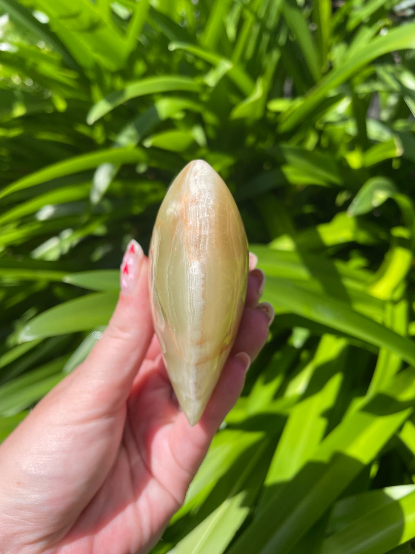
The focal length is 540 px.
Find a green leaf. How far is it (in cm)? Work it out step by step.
Location: (140, 92)
Edge pixels: (90, 109), (191, 78)
Size in pixels = sqrt((191 - 90)^2 + (109 - 78)^2) = 106 px
True size: about 11.0 cm
Distance = focal length * true size / size in pixels = 540 * 11.0 / 106 = 56.0 cm
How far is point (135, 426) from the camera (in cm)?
49.2
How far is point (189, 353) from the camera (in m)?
0.368
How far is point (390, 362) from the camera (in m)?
0.510
